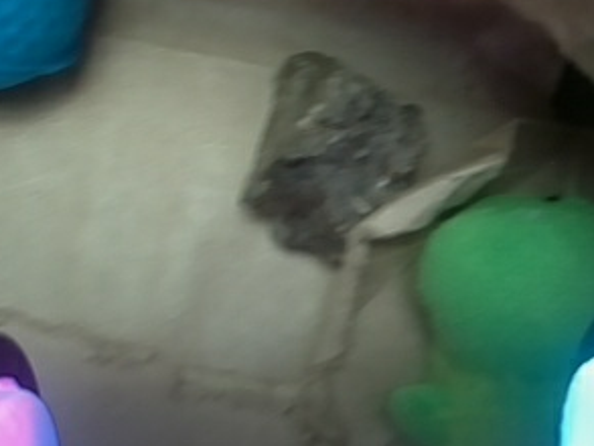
farther of point <444, 410> and point <453, 134>: point <453, 134>
direct distance point <444, 410>–point <396, 361>: 1.8 cm
point-to-point distance point <412, 114>–point <11, 217>: 8.3 cm
distance from camera to point <396, 361>: 13.6 cm
viewer distance to point <11, 217>: 13.5 cm
measured distance point <244, 256> to point <453, 134>: 5.1 cm
